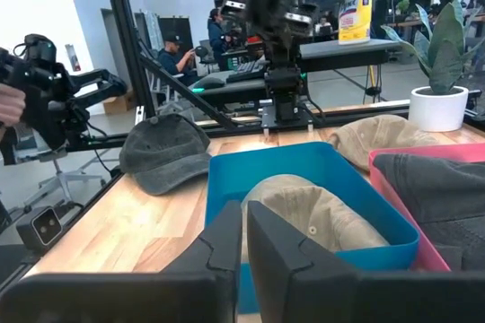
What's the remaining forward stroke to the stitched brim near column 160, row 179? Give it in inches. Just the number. 15.6
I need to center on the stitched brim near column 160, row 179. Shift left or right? left
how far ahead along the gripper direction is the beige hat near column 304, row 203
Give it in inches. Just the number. 8.0
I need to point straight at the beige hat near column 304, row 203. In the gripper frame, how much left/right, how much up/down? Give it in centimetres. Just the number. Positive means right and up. +8.8, -10.6
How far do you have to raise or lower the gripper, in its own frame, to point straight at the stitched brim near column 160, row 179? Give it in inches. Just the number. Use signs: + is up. -6.4
